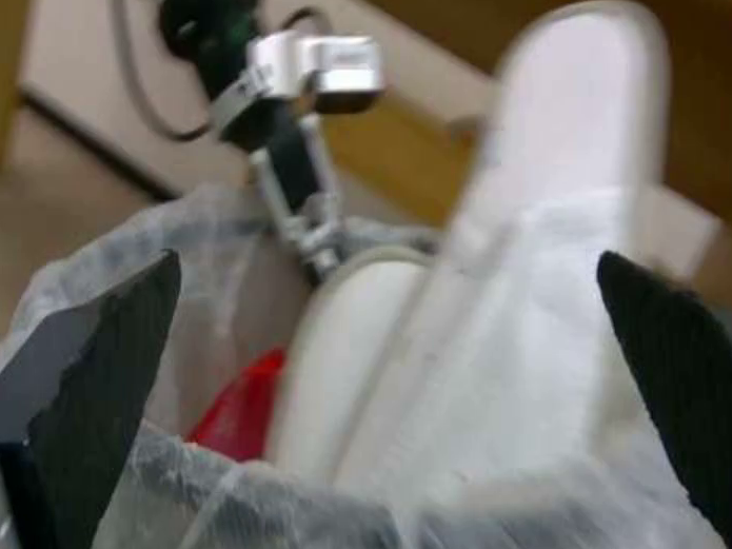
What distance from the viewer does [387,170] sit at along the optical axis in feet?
2.212

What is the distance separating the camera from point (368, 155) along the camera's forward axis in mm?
678

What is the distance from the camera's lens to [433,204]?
668mm

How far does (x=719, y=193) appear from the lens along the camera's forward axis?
79.8 centimetres

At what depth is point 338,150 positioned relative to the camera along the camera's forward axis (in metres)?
0.689

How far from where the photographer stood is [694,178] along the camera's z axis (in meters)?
0.807

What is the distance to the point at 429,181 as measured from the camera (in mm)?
664

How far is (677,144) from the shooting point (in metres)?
0.806
